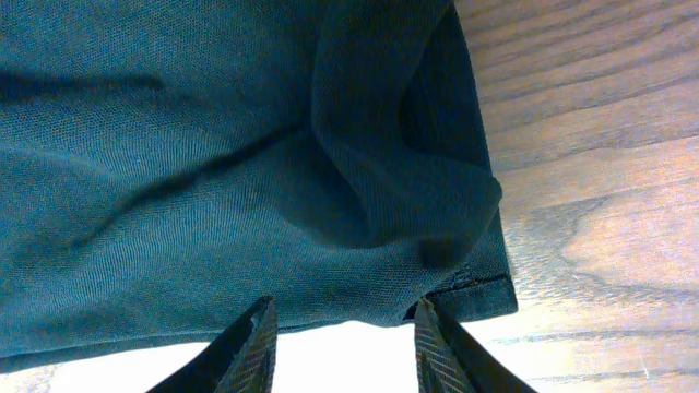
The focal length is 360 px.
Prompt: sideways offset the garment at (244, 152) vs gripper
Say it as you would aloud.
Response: left: four centimetres

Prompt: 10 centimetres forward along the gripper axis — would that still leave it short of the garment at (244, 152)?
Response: no

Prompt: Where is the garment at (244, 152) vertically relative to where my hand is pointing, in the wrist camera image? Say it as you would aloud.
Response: up: three centimetres

